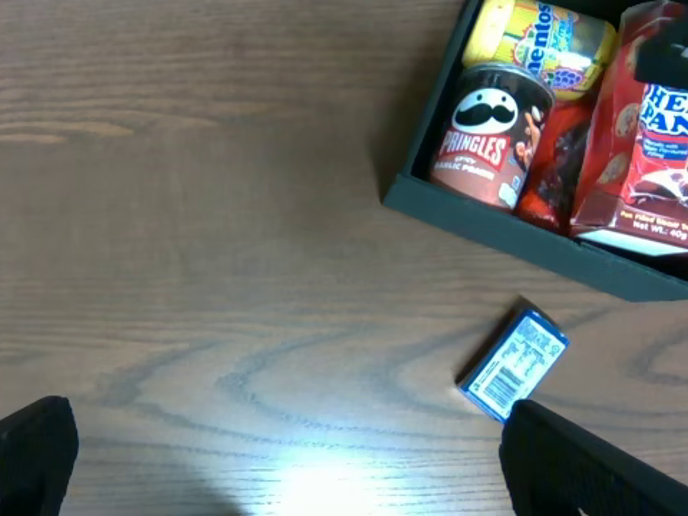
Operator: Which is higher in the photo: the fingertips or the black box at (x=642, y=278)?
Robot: The black box at (x=642, y=278)
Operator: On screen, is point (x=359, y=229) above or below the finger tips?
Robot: Above
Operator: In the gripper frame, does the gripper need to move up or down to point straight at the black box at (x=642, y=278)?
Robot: Down
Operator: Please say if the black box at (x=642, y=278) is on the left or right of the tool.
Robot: Right
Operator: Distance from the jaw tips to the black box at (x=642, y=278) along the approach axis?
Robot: 18.1 cm
